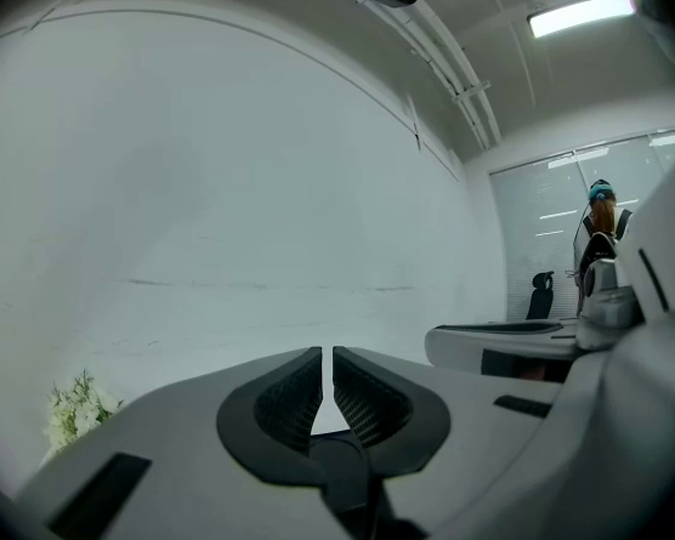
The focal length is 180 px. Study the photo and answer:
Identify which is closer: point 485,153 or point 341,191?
point 341,191

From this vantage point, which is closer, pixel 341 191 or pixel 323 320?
pixel 323 320

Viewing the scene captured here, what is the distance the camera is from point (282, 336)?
1.430 feet

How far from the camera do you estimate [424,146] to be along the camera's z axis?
1.165 metres

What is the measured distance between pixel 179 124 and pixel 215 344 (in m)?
0.536

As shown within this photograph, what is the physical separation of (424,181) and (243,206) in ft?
3.644

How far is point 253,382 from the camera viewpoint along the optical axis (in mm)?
66

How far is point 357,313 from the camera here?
601mm

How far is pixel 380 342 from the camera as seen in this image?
66.8cm

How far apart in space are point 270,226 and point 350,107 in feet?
2.375

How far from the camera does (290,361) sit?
9.0 centimetres

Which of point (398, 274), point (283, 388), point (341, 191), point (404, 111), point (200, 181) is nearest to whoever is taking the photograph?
point (283, 388)

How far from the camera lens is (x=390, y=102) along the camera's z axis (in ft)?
3.176

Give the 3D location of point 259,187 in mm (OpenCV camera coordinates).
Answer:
(-198, -210, 416)

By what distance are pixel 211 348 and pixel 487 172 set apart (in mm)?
3021

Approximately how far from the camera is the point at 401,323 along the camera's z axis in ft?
2.499

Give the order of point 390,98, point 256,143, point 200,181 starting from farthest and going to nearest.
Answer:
1. point 390,98
2. point 256,143
3. point 200,181

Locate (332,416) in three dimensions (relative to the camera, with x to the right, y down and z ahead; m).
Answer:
(-0.012, 0.428, 0.456)

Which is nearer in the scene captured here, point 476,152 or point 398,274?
point 398,274

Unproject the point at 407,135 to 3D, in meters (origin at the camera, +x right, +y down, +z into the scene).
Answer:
(0.471, -0.883, 1.003)

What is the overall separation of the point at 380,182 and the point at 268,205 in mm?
523

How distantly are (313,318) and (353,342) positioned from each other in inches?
7.14

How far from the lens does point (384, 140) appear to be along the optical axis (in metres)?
0.810
